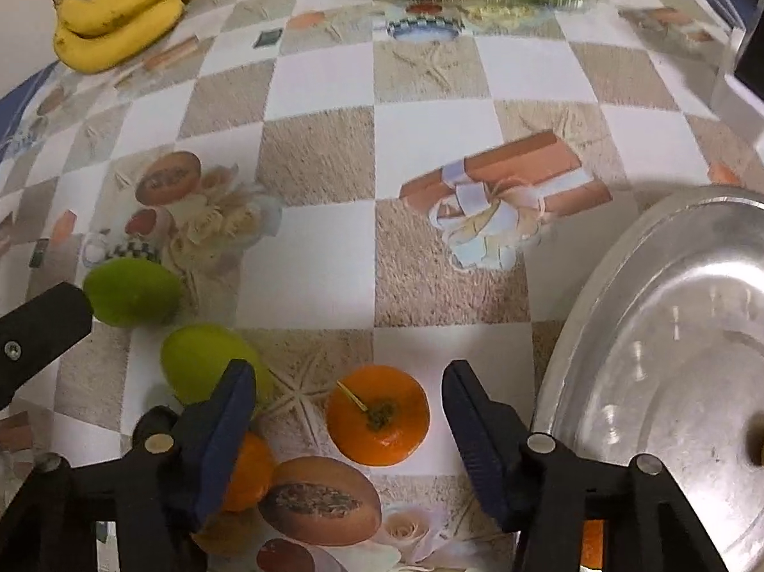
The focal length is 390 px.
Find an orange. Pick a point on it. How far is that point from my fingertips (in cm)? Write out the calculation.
Where the fingertips would meet: at (348, 375), depth ≈ 12.9 cm
Orange: at (380, 435), depth ≈ 12.0 cm
Ahead = object depth - fingertip depth = 12.0 - 12.9 = -0.9 cm
Right of the fingertips ≈ 1.0 cm
Down from the fingertips ≈ 1.8 cm
Distance = sqrt(ahead^2 + right^2 + down^2) = sqrt((-0.9)^2 + 1.0^2 + 1.8^2) = 2.2 cm
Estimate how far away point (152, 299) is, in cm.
17.2
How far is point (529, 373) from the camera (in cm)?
14.3
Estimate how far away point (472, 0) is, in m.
0.231
